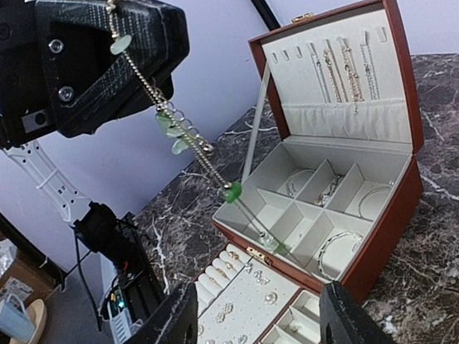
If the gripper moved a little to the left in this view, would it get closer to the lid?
no
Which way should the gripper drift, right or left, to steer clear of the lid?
left
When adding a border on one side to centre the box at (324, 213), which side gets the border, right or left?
right
